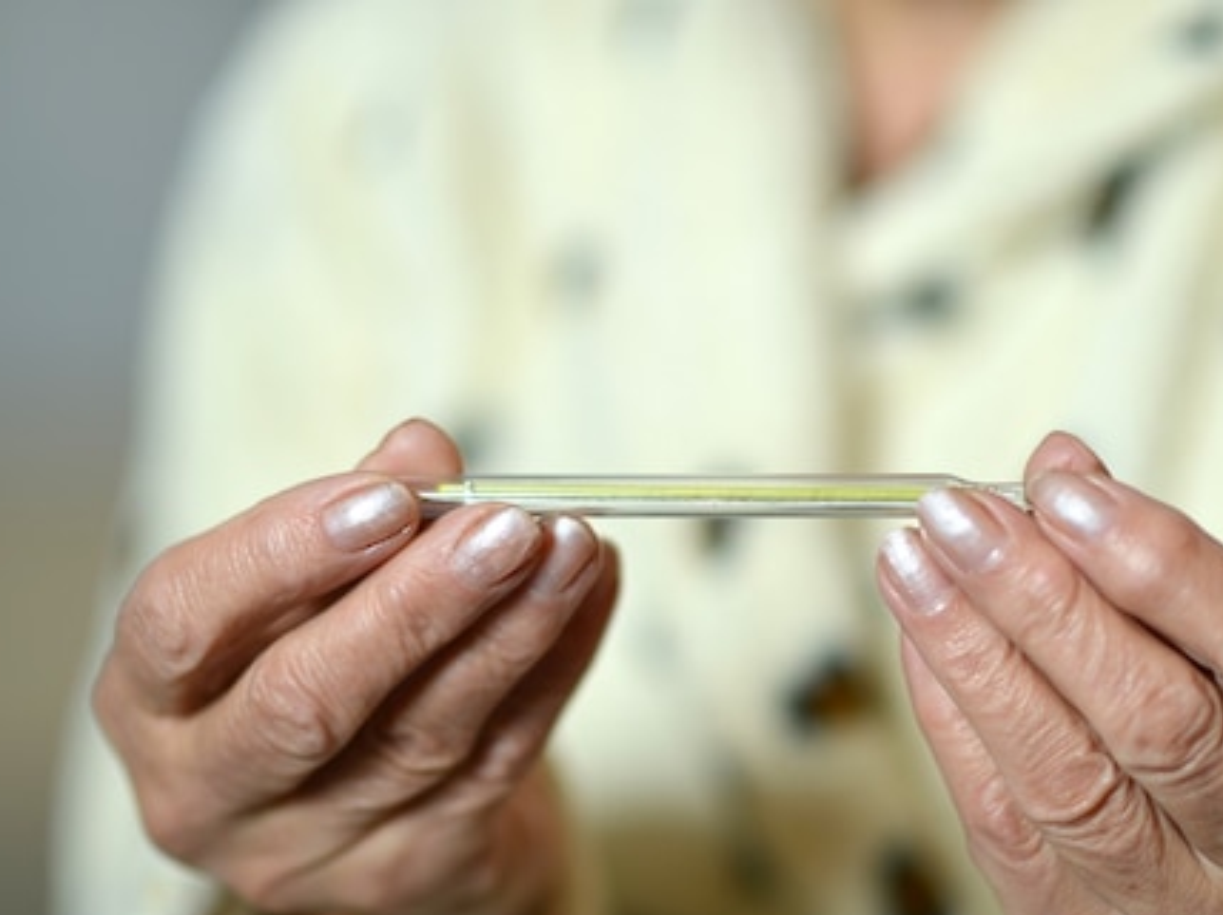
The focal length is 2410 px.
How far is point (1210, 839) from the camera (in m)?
0.41
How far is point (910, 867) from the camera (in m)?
0.58
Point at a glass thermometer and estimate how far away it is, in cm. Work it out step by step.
Location: (702, 497)
Edge pixels: (417, 491), (1022, 491)
Size in pixels = 1022 − 417 = 605 px
Physical size ≈ 10.2 cm
Depth = focal length × physical size / size in pixels = 2410 × 10.2 / 605 = 40.6 cm
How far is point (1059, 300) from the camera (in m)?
0.59
